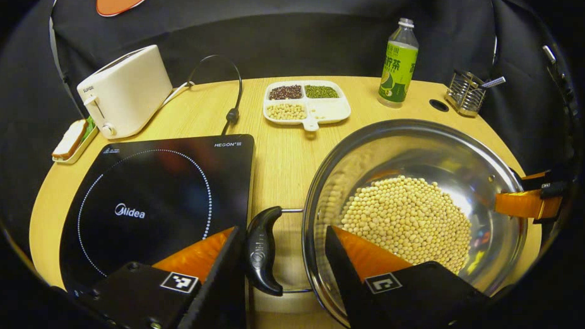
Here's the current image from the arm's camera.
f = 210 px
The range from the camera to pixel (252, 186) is 20 centimetres.
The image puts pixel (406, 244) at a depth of 17 centimetres.
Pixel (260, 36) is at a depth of 42 centimetres.
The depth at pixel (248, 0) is 34 centimetres.
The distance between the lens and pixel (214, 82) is 51 centimetres.
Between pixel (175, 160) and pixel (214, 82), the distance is 40 centimetres.
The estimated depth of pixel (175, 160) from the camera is 21 centimetres.
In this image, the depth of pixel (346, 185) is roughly 20 centimetres.
